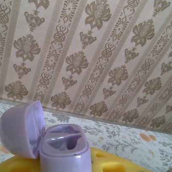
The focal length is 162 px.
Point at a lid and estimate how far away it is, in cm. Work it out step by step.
Position in the image: (19, 129)
Opposite edges: (21, 104), (21, 156)
Apparent size = 156 - 104 = 52 px
Actual size: about 2.2 cm
Distance = focal length * actual size / apparent size = 162 * 2.2 / 52 = 6.9 cm
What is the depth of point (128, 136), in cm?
53.6
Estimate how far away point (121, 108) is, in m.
0.580
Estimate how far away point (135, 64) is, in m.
0.483
